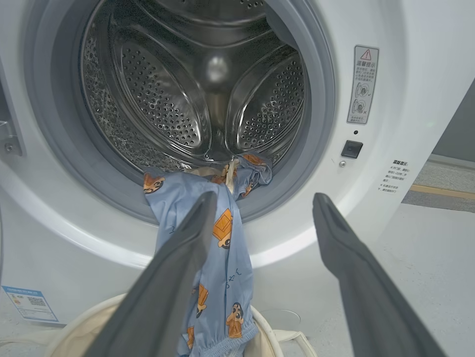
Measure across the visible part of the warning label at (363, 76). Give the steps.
Real span ≈ 8.5 cm
Endpoints: (359, 123), (367, 46)
Span in pixels = sqrt((367 - 359)^2 + (123 - 46)^2) = 77 px
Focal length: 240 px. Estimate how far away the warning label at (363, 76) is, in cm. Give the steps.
Depth = focal length * real span / span in pixels = 240 * 8.5 / 77 = 26.5 cm
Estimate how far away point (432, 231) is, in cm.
107.7
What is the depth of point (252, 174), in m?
0.40
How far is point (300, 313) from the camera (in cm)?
47.5
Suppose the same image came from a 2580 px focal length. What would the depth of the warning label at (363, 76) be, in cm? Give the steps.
Depth = focal length * real span / span in pixels = 2580 * 8.5 / 77 = 284.8 cm
